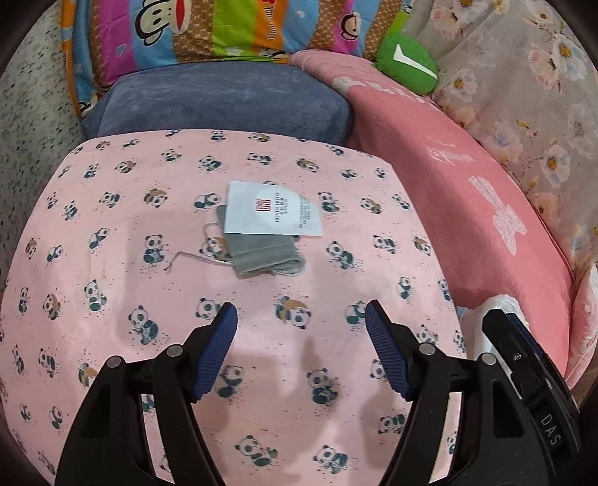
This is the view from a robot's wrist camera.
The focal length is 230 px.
Measured from the camera, the farther of the white Boyin Hotel packet and the pink blanket at (493, 245) is the pink blanket.
The physical length of the white Boyin Hotel packet comes to roughly 108 mm.
The green round cushion at (401, 58) is at a depth of 770 mm.
